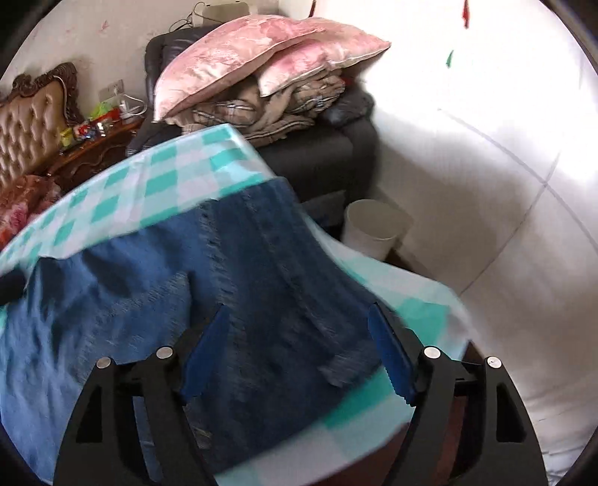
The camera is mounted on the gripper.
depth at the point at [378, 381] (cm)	14
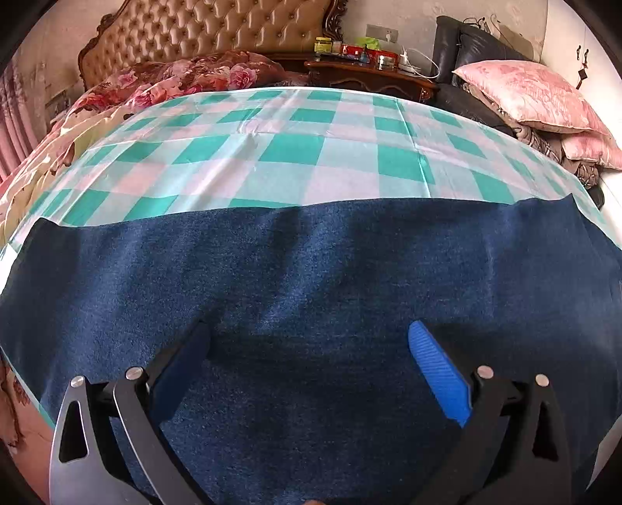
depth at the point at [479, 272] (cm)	13
